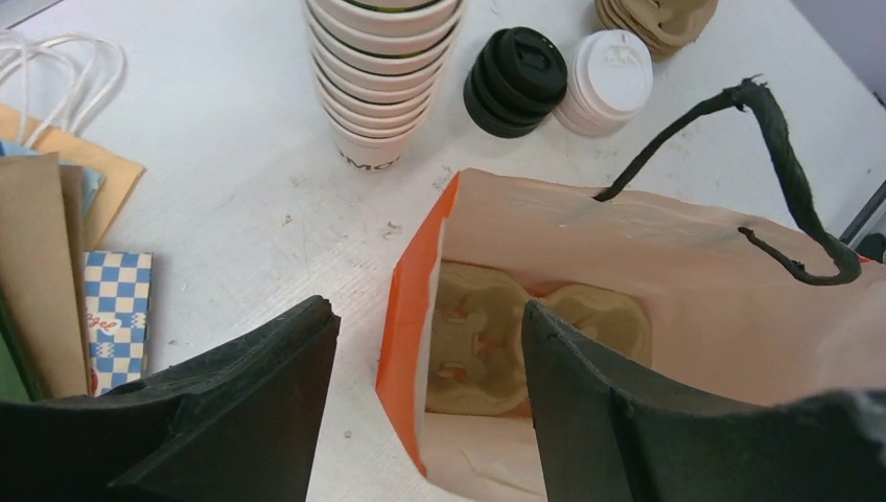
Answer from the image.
If the goal is to get the white lid at x=616, y=73 farther from the photo's vertical midline, should I tap its left or right side? -> left
To nudge the white lid at x=616, y=73 with the gripper, which way should the gripper head, right or left, from the camera's view? -> right
To drag the bag at x=764, y=339 toward the middle of the image, which side of it do you hold, right or left? -> left
